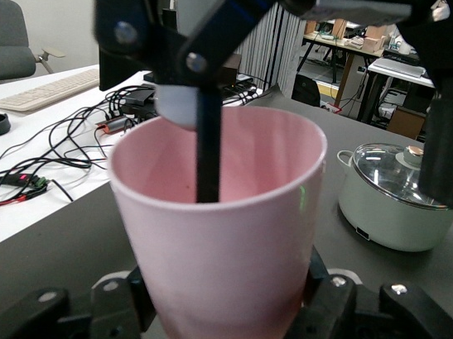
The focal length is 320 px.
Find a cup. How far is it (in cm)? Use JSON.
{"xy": [223, 264], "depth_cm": 7.8}
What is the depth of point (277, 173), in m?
0.130
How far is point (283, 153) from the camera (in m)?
0.125
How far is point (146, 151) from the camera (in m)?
0.119
